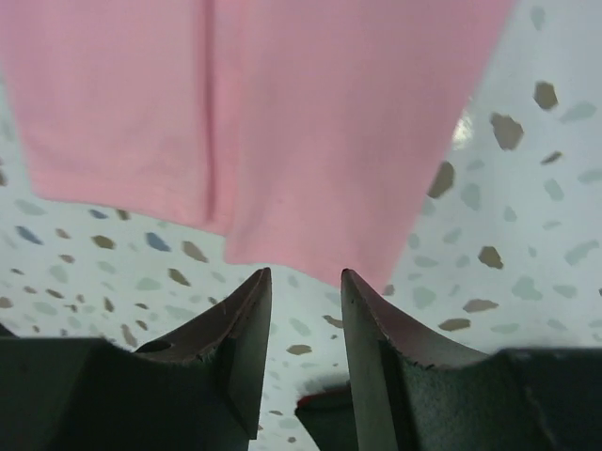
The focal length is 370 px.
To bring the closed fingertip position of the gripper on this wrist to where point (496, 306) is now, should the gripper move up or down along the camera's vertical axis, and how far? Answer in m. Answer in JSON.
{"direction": "down", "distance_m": 0.031}

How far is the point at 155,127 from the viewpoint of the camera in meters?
0.201

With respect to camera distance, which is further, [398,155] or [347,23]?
[398,155]

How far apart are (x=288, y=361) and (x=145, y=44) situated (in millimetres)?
245

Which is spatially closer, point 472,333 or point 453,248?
point 453,248

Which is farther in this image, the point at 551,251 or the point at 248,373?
the point at 551,251

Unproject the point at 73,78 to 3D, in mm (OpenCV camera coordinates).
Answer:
(-123, -80, 192)

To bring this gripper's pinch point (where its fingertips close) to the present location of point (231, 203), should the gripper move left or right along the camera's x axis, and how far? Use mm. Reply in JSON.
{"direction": "left", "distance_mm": 45}

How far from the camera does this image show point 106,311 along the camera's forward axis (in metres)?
0.307

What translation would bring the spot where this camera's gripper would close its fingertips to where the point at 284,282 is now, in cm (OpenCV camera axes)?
(-1.5, 1.7, 10.5)

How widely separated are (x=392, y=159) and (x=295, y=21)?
7.9cm

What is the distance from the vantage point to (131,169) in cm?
22.0

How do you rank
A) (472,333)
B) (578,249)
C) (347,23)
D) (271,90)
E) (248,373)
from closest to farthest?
(248,373), (347,23), (271,90), (578,249), (472,333)

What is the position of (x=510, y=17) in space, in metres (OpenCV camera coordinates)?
(0.081, -0.086, 0.147)

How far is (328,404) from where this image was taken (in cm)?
29.9

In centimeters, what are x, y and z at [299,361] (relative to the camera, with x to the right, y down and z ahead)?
(-0.7, 10.7, 30.4)

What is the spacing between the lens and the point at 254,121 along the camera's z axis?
19.1cm

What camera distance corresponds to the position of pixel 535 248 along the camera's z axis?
20.8 cm

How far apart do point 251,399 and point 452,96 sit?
5.97 inches

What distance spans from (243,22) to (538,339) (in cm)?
26.3

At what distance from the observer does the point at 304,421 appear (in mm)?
309

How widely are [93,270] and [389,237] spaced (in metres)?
0.222

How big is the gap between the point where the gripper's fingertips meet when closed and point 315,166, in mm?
73

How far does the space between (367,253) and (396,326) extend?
0.471ft

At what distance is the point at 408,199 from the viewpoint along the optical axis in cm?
20.3

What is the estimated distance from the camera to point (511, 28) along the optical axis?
0.149 m

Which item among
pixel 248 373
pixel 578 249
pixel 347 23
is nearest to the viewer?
pixel 248 373
